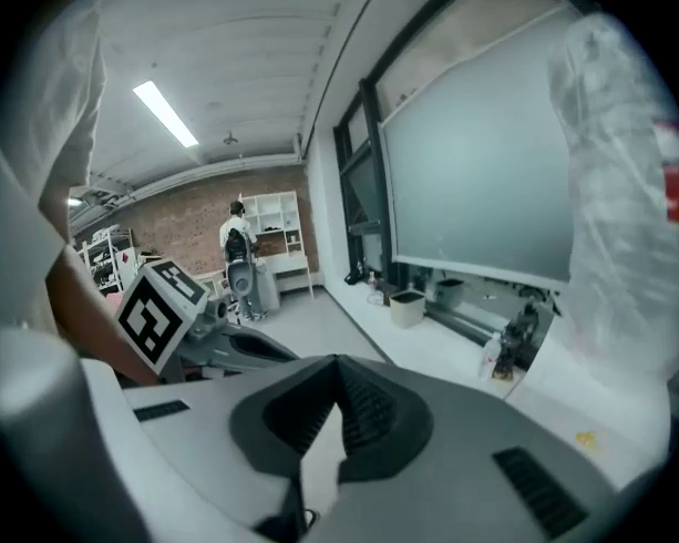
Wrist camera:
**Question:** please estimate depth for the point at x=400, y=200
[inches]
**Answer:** around 50.0 in

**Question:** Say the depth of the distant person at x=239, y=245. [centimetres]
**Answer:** around 186.1 cm

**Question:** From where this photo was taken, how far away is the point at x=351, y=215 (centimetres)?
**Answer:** around 215.9 cm

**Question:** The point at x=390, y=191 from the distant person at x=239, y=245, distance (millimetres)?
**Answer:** around 1796 mm

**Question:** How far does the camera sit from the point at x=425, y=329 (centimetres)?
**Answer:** around 99.5 cm

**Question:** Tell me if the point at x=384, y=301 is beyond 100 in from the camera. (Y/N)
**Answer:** N

